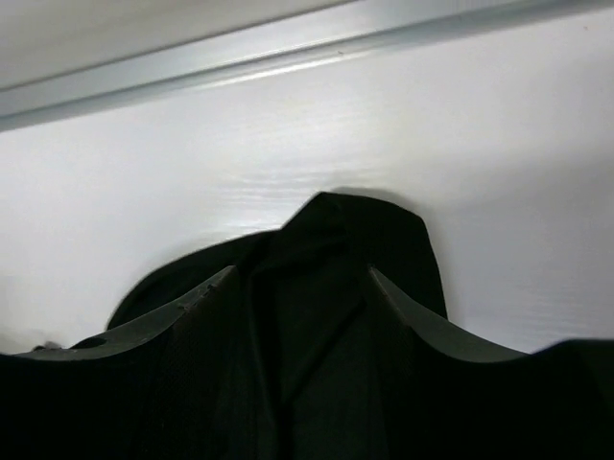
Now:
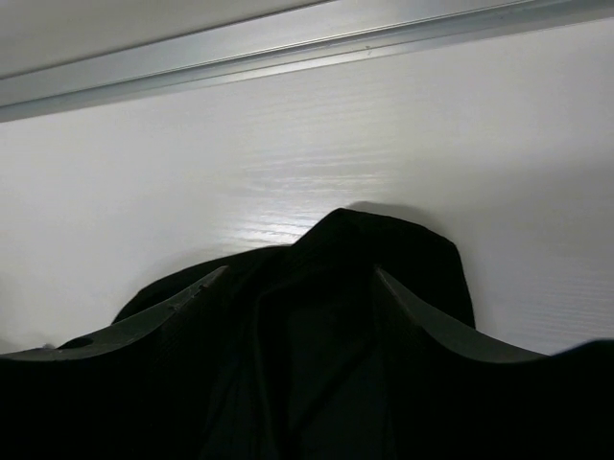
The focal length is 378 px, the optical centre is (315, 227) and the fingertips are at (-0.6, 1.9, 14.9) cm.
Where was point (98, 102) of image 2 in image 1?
[94, 109]
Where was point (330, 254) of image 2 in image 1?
[314, 234]
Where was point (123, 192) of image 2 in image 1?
[120, 191]
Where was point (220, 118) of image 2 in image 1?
[211, 119]
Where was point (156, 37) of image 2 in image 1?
[149, 49]
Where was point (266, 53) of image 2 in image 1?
[251, 60]
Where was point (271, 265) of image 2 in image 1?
[261, 248]
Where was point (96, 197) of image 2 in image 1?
[94, 198]
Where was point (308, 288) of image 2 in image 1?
[295, 266]
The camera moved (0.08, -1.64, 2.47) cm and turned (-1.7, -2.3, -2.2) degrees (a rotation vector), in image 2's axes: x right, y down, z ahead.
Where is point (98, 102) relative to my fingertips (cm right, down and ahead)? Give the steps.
Match in image 1: (94, 109)
Lens distortion: small
Corrected for the turn = (94, 109) rotated by (1.7, 2.3, 2.2) degrees = (117, 91)
Disparity in x = 117 - 98 = 19 px
Pixels from centre = 117 - 315 = -198 px
Depth = (focal length * move right - pixels from centre * move ahead) / disparity = (378 * 0.08 - (-198) * 2.47) / 19 = (30.24 - (-489.06)) / 19 = 519.3 / 19 = 27.3 cm
Right of the camera ~ -15.9 cm
Down from the camera ~ -9.2 cm
Offset = (right, down, depth) - fingertips = (-15.9, -9.2, 27.3) - (-0.6, 1.9, 14.9) = (-15.3, -11.1, 12.4) cm
Between the fingers? no
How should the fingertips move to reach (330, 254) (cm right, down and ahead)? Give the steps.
Match in image 1: (314, 234)
Lens distortion: small
Corrected for the turn = (314, 234) rotated by (1.7, 2.3, 2.2) degrees = (329, 223)
Disparity in y = 223 - 254 = -31 px
Pixels from centre = 223 - 227 = -4 px
Depth = (focal length * move down - pixels from centre * move ahead) / disparity = (378 * (-1.64) - (-4) * 2.47) / (-31) = (-619.92 - (-9.88)) / (-31) = -610.04 / (-31) = 19.7 cm
Right of the camera = (x - centre x) * depth / focal length = (330 - 315) * 19.7 / 378 = 0.8 cm
Down from the camera = (y - centre y) * depth / focal length = (254 - 227) * 19.7 / 378 = 1.4 cm
Offset = (right, down, depth) - fingertips = (0.8, 1.4, 19.7) - (-0.6, 1.9, 14.9) = (1.4, -0.5, 4.8) cm
Between the fingers? no
